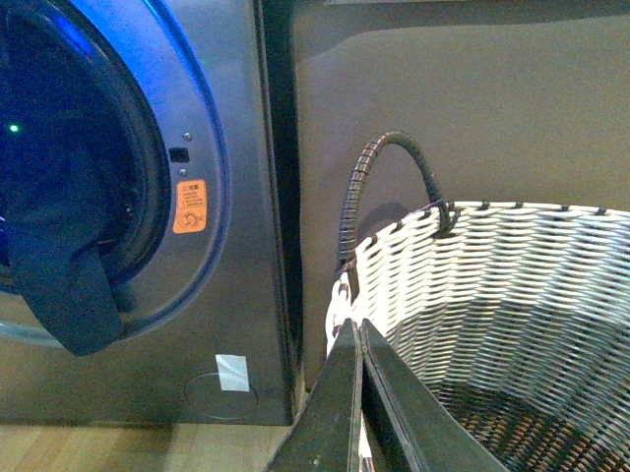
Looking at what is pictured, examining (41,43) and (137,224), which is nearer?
(41,43)

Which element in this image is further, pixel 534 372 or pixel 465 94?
pixel 534 372

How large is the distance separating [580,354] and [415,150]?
12.49 inches

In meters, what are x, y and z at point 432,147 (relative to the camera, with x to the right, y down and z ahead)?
(0.118, -0.095, 0.394)

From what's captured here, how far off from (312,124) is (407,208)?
14.0 cm

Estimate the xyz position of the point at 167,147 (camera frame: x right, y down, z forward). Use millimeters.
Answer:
(-151, -95, 399)

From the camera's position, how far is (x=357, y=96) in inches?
14.79

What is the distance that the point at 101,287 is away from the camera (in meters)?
0.49

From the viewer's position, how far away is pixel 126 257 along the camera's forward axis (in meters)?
0.48

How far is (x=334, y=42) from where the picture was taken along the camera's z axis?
0.36 m

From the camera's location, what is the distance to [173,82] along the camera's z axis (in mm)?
362

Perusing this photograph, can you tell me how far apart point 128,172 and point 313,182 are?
20.7 centimetres

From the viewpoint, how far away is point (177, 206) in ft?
1.43

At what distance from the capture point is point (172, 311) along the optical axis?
510 mm

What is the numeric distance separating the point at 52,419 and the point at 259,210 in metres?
0.58

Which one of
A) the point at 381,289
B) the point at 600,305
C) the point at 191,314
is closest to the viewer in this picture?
the point at 381,289

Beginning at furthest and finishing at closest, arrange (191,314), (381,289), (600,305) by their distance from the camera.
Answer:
(191,314) > (600,305) > (381,289)

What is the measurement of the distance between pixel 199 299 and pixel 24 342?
11.43 inches

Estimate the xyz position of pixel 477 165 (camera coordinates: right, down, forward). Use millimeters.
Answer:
(167, -77, 401)

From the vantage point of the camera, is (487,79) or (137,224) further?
(137,224)

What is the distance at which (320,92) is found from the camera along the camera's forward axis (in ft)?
1.24

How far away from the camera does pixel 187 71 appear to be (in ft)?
1.17

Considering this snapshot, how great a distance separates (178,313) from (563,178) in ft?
1.56
